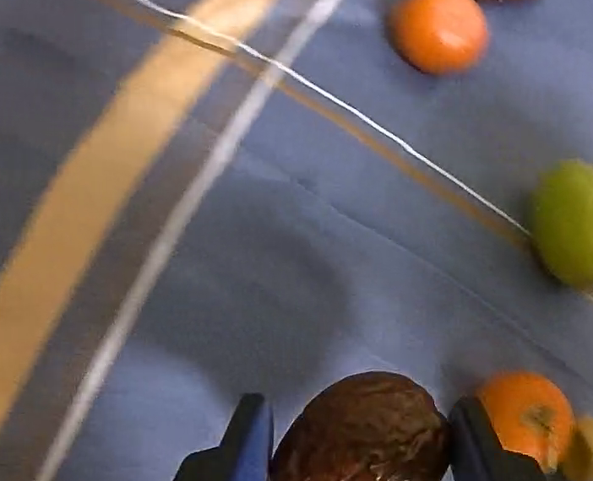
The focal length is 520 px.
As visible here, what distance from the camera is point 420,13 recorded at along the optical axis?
19.0 cm

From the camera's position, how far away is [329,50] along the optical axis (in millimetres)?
202

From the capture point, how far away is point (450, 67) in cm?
19.8

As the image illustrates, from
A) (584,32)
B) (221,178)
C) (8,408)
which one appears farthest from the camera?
(584,32)

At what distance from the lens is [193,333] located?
0.507ft

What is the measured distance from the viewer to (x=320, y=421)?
0.104 meters

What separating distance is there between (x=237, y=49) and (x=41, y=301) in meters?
0.118

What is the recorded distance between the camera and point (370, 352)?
163 mm

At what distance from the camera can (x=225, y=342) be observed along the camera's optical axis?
15.6 centimetres

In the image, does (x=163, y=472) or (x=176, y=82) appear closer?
(x=163, y=472)

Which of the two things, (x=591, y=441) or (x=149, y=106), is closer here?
(x=591, y=441)

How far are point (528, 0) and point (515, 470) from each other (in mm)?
255

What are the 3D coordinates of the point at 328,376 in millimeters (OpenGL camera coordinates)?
(10, -42, -157)

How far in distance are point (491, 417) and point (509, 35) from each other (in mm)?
187

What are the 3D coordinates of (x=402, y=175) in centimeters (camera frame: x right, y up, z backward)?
(3.9, 2.4, -18.8)

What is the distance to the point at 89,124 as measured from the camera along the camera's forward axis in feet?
0.565

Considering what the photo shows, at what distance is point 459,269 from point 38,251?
0.475 feet

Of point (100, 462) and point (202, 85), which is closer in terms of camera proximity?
point (100, 462)

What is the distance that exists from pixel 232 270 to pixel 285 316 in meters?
0.022

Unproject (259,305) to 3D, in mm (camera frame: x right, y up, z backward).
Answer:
(-12, -20, -161)

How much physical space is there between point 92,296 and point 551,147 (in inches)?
7.67

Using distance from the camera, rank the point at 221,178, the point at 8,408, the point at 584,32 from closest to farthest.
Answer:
the point at 8,408, the point at 221,178, the point at 584,32

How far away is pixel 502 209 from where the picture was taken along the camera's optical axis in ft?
0.629
